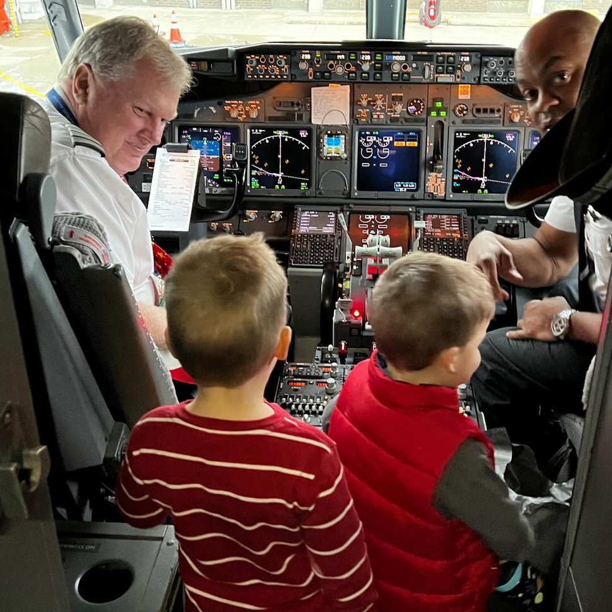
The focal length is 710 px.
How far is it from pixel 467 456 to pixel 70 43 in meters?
3.43

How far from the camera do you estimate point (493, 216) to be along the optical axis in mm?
3610

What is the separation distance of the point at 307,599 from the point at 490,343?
131cm

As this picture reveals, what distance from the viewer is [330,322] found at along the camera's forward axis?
3.24 m

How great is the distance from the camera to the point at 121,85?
185cm

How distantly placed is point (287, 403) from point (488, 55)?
2.00 m

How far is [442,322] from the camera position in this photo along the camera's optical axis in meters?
1.22

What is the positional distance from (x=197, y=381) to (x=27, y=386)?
1.05 ft

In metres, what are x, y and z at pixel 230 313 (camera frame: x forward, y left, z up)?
(1.00, 0.11, -0.01)

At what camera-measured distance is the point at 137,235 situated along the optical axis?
1.91m

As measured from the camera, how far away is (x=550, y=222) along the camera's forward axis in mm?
2516

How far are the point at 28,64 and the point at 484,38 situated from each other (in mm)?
2522

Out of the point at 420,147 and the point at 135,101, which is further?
the point at 420,147

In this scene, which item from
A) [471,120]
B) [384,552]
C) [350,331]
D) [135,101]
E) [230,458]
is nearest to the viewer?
[230,458]

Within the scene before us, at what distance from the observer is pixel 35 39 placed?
3957mm

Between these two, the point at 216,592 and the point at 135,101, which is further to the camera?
the point at 135,101

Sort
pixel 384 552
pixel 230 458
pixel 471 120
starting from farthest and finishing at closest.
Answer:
pixel 471 120 → pixel 384 552 → pixel 230 458

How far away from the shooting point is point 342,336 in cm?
284

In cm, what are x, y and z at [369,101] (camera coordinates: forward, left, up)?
(357, -32, 104)

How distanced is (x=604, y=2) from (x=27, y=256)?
3.45m

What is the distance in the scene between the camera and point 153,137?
2014 millimetres

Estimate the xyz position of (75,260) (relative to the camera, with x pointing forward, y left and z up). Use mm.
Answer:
(1351, 434, 86)

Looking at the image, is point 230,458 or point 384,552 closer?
point 230,458
